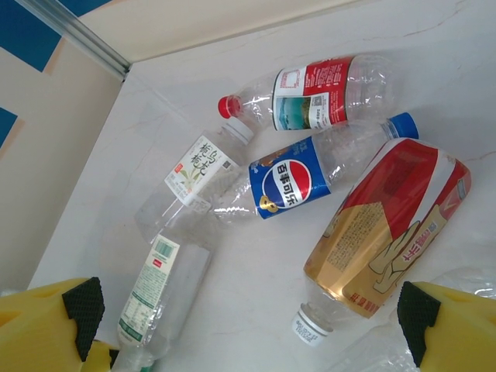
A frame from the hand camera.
If a point cloud filter discards everything beyond a cutoff distance, which of the amber bottle at (x=387, y=232) or the white-label bottle at (x=198, y=170) could survive while the other is cut?
Answer: the amber bottle
Does reaching the red-label bottle at (x=318, y=97) with the camera take a longer move than reaching the amber bottle at (x=387, y=232)?
Answer: yes
In pixel coordinates, is x of the Pepsi bottle at (x=294, y=182) minus x of the white-label bottle at (x=198, y=170) positive or negative?
Answer: positive
Going to the white-label bottle at (x=198, y=170) and then back again, does the gripper move rightward first, in the camera's view?
Answer: no
If I crop a thin strip at a time from the left side, which of the Pepsi bottle at (x=294, y=182) or the amber bottle at (x=387, y=232) stays in the picture longer?
Answer: the amber bottle
Turned upside down, would this picture show the red-label bottle at (x=318, y=97) on the gripper's left?
Answer: yes
